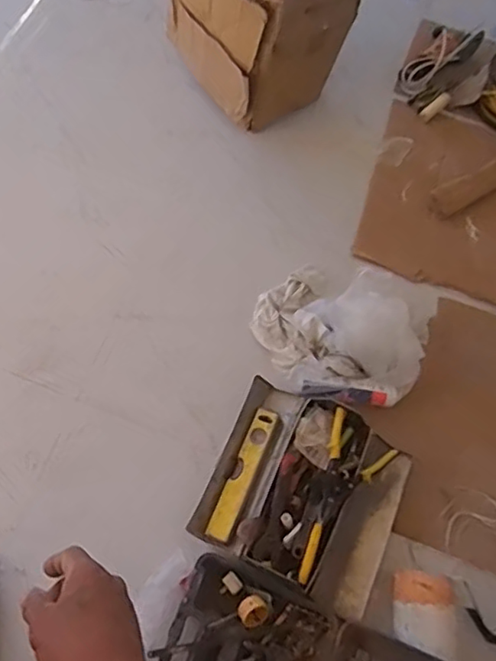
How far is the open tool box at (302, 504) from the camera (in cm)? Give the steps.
Opposite edges: (220, 453), (392, 532)
Physical size ≈ 39.1 cm
Size in pixels = √((392 − 220)² + (532 − 453)²) = 189 px
Focal length ≈ 580 px
Distance = focal length × physical size / size in pixels = 580 × 39.1 / 189 = 120.0 cm
